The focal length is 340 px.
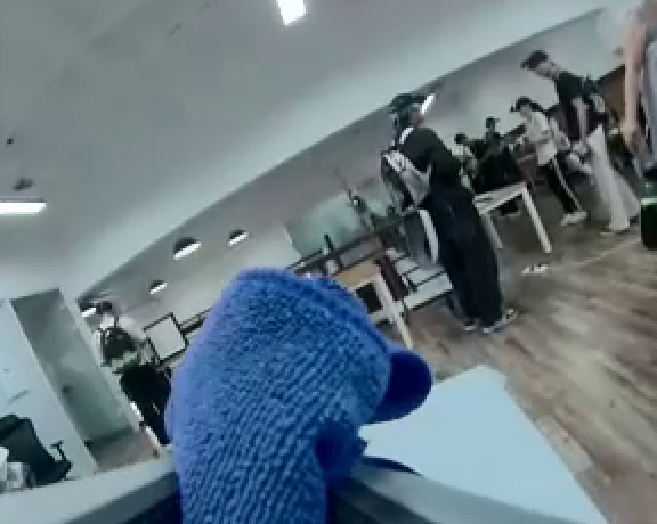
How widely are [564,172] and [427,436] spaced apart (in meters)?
4.393

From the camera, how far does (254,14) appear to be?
318.2cm

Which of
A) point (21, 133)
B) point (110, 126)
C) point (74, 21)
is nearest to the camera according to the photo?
point (74, 21)

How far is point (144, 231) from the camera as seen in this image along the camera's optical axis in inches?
152.25

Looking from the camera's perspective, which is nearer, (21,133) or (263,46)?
(21,133)

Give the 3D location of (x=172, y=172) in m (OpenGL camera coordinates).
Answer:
(-1.825, 1.105, -3.754)

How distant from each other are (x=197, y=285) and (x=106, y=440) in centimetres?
285.2

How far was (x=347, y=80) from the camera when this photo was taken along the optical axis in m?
3.666

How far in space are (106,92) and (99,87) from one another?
121 millimetres

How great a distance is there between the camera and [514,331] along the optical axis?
2314 millimetres

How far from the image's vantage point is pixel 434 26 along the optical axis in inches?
140.91

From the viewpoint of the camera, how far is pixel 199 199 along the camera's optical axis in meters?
3.817

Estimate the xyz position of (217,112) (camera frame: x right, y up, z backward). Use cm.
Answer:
(-122.2, 174.7, -366.3)

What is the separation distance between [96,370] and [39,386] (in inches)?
39.43

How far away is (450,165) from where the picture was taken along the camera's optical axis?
221.9 centimetres

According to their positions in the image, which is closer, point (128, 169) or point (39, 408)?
point (39, 408)

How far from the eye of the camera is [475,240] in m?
2.276

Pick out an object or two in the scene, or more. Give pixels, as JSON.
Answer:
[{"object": "cloth", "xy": [263, 495]}]
